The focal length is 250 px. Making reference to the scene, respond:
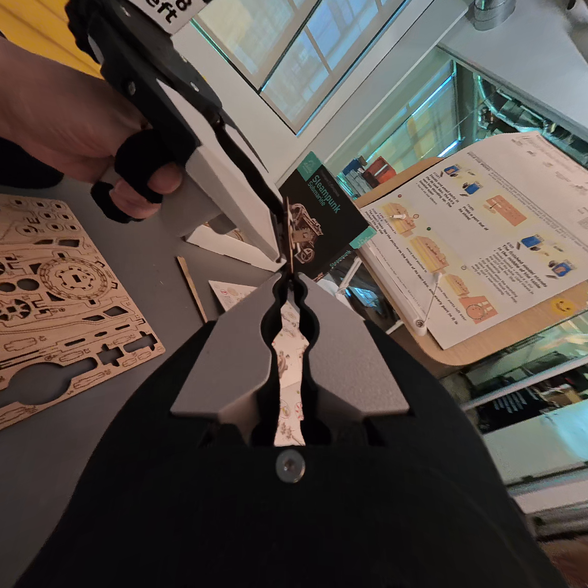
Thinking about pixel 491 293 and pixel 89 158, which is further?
pixel 491 293

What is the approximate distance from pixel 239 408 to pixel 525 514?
4.713 m

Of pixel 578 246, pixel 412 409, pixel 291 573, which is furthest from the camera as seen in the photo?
pixel 578 246

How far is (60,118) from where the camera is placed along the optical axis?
0.440ft

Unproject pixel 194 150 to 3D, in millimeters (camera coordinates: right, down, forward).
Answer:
(-47, -68, 116)

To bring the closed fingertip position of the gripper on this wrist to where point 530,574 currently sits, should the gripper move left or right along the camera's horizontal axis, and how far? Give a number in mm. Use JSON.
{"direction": "right", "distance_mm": 40}

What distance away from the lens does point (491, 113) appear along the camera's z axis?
10.828 ft

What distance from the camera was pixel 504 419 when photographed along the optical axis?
375.6cm

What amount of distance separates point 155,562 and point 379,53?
399.1cm

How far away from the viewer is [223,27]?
83.14 inches

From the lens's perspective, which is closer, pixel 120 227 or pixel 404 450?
pixel 404 450

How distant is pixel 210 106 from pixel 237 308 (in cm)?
14.3

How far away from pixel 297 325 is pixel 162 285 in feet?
0.600

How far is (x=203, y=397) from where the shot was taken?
0.067 metres

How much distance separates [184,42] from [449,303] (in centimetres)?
290.2

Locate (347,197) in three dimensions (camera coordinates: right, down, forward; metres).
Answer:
(0.085, -0.152, 0.391)

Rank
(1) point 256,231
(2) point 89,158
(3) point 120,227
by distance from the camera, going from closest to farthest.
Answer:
(1) point 256,231 < (2) point 89,158 < (3) point 120,227

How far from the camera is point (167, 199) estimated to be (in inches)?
5.70

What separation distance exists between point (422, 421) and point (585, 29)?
370.0cm

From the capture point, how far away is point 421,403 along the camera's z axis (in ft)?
0.216

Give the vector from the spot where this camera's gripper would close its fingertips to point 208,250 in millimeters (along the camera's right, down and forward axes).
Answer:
(-115, -46, 184)

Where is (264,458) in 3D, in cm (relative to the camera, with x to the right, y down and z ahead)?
(-0.6, 3.4, 5.1)

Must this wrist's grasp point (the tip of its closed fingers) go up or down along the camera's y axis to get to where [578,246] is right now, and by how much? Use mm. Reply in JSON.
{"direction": "up", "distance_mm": 53}

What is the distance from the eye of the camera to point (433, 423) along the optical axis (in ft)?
0.201

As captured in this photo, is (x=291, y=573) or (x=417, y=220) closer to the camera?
(x=291, y=573)

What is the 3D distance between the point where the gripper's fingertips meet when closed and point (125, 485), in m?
0.120

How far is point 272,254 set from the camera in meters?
0.136
